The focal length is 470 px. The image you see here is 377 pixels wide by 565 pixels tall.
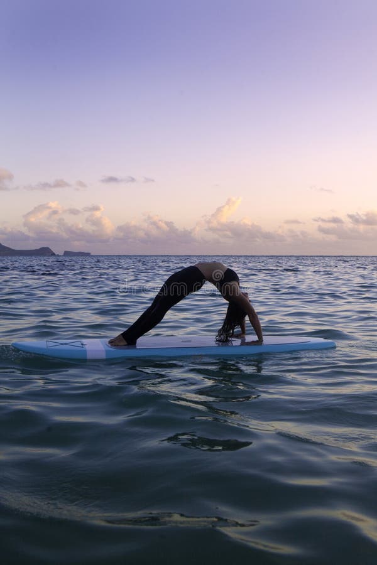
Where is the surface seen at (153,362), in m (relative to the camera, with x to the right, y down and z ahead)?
(-0.48, 1.09, 6.47)

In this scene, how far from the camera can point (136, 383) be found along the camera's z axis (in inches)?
209

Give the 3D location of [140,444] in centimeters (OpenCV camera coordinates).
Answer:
(-36, 121, 352)

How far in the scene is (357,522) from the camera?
2527 millimetres

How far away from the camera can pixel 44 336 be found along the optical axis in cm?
818

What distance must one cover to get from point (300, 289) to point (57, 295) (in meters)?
9.00

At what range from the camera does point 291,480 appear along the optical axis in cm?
298

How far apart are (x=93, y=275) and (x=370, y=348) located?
23333 millimetres

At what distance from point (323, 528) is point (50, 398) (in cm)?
303

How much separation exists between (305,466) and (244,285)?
58.3 ft

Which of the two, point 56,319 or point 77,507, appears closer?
point 77,507

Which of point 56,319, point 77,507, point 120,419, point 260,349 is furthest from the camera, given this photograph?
point 56,319

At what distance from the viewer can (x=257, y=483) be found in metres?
2.94

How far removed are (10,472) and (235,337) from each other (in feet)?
16.2

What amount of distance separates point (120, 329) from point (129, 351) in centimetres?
257

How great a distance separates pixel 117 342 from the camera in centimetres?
692

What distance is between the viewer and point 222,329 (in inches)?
285

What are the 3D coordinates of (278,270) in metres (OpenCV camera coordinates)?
(7.07, -0.91, 37.16)

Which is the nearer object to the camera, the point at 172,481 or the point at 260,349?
the point at 172,481

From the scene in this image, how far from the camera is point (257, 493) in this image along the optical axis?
9.29 ft

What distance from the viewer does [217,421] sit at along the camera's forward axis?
4.02 m

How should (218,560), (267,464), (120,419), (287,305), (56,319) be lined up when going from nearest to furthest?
(218,560) < (267,464) < (120,419) < (56,319) < (287,305)

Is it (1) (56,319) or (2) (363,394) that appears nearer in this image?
(2) (363,394)
